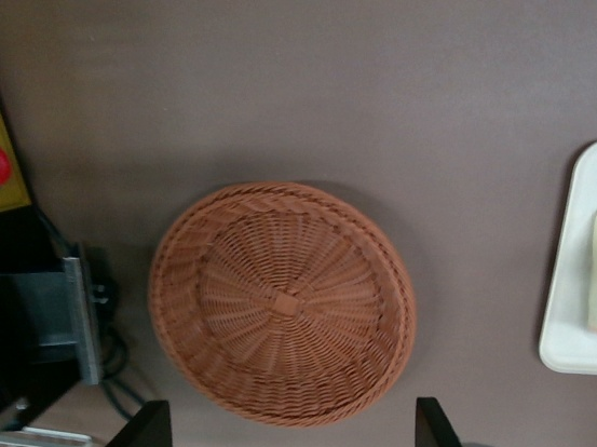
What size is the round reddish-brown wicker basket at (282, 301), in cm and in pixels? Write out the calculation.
Real size ≈ 28.9 cm
Opposite edges: (149, 304), (414, 304)
Size in pixels = 414 - 149 = 265 px
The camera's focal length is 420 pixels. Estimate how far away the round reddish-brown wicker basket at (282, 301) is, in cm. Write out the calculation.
Distance from the camera = focal length * real size / size in pixels = 420 * 28.9 / 265 = 45.8 cm
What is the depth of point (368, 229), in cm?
40.6
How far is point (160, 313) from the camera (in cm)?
46.7
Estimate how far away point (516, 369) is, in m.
0.513
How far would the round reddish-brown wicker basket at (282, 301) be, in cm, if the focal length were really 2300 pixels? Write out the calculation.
Distance from the camera = focal length * real size / size in pixels = 2300 * 28.9 / 265 = 250.8 cm
